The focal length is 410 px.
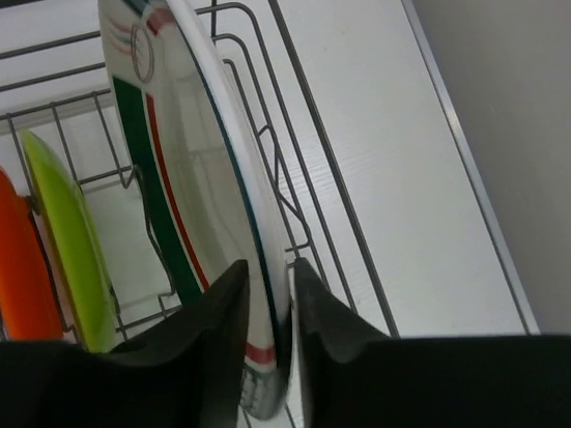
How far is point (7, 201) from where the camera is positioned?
0.640 ft

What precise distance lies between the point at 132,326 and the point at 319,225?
0.168 metres

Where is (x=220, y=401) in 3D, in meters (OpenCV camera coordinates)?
(-0.017, 0.048, 0.104)

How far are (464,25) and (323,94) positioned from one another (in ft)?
0.521

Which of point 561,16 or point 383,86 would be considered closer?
point 561,16

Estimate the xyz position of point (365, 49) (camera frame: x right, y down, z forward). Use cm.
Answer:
(7.3, -15.0, 37.2)

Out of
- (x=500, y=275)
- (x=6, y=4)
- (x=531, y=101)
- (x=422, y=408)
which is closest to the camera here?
(x=422, y=408)

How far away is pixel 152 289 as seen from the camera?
12.43 inches

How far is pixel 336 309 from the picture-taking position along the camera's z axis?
9.5cm

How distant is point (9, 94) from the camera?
0.313 metres

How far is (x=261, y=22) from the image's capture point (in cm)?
35.6

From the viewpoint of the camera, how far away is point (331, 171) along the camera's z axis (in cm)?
35.2

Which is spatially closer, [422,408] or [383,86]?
[422,408]

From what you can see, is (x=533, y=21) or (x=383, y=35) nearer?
(x=533, y=21)

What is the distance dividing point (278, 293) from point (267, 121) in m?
0.252

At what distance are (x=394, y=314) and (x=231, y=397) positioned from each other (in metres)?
0.255

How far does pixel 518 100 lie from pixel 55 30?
39.5 cm

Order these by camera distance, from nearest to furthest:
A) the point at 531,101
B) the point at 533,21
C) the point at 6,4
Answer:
1. the point at 6,4
2. the point at 533,21
3. the point at 531,101

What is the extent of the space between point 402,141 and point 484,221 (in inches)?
4.28

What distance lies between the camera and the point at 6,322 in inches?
6.77

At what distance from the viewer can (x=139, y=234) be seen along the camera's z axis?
1.044ft

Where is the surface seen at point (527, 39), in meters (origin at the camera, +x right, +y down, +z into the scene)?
(0.200, -0.143, 0.333)

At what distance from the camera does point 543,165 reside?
0.358 meters
